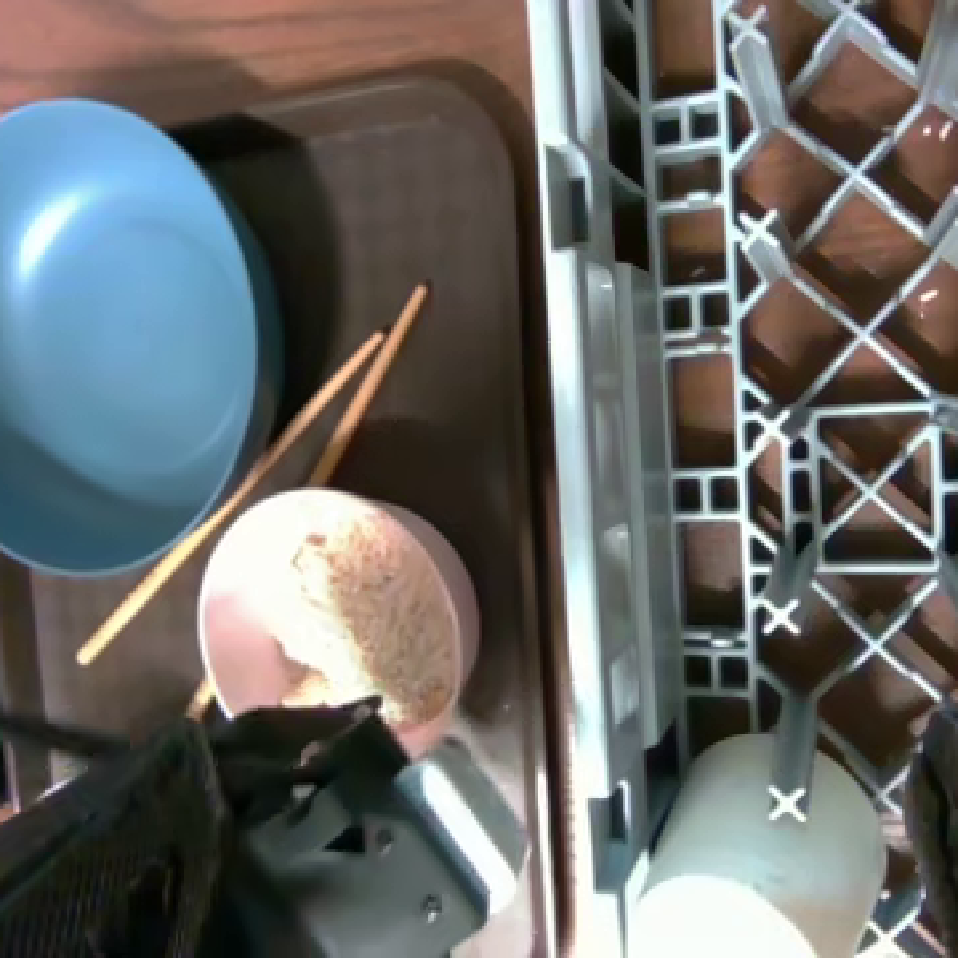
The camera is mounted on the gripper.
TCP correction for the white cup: 5.8 cm right and 13.2 cm down
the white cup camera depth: 23.8 cm
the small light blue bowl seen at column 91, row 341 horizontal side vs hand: left
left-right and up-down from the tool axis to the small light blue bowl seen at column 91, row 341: 22.5 cm left and 4.4 cm down
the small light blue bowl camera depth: 41.9 cm
